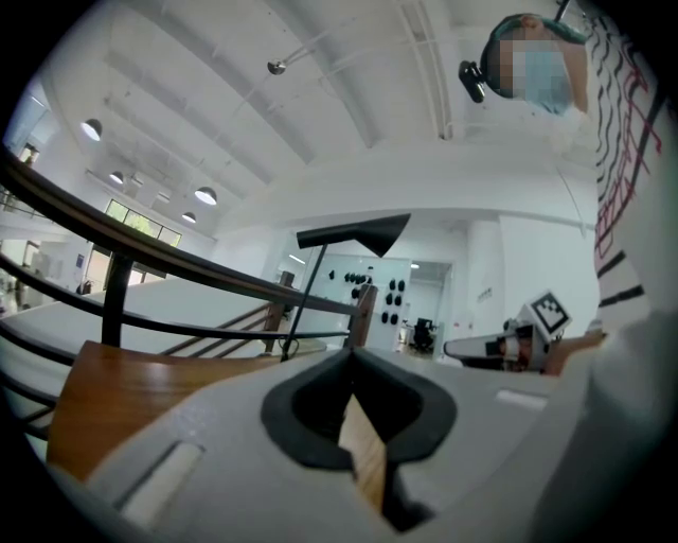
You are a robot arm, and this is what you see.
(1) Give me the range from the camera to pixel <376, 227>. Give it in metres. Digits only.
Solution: 0.38
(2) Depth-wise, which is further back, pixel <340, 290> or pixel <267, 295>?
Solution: pixel <340, 290>
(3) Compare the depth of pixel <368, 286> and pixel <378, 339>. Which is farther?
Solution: pixel <378, 339>
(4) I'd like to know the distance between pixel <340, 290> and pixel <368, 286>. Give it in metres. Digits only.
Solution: 2.46
